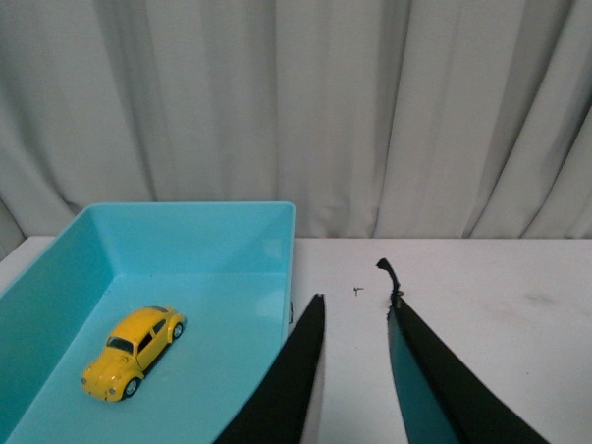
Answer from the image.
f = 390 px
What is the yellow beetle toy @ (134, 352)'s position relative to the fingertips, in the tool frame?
17.2 centimetres to the left, 21.6 centimetres down, 16.6 centimetres forward.
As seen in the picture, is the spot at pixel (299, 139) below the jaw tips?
No.
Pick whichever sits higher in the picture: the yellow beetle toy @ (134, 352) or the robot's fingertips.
The robot's fingertips.
